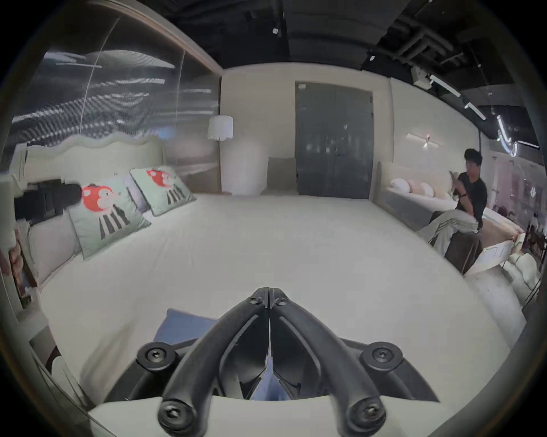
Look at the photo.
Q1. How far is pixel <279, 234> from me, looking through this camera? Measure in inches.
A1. I'd estimate 25.7 inches.

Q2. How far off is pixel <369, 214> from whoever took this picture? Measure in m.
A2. It's 0.909 meters away.

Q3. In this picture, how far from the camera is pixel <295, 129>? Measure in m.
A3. It's about 2.489 meters away.

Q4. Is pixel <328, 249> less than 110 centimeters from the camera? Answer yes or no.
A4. yes

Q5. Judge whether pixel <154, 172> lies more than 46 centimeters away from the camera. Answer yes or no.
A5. yes

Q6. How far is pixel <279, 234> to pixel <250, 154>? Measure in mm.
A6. ~2409 millimeters

